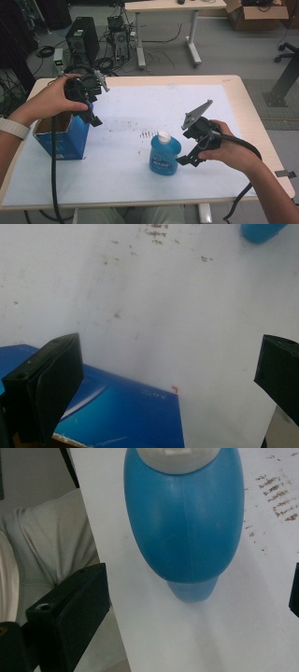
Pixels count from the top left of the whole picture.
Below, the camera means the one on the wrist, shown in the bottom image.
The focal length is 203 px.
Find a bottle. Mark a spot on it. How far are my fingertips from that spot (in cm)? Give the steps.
Where the fingertips would meet: pixel (196, 575), depth ≈ 11.2 cm
Bottle: pixel (185, 518), depth ≈ 7.6 cm
Forward = object depth - fingertip depth = 7.6 - 11.2 = -3.6 cm
Right of the fingertips ≈ -0.7 cm
Down from the fingertips ≈ -2.4 cm
Straight-line distance = sqrt(forward^2 + right^2 + down^2) = sqrt((-3.6)^2 + (-0.7)^2 + (-2.4)^2) = 4.4 cm
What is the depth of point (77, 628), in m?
0.07
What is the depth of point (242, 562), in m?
0.24
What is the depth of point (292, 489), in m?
0.26
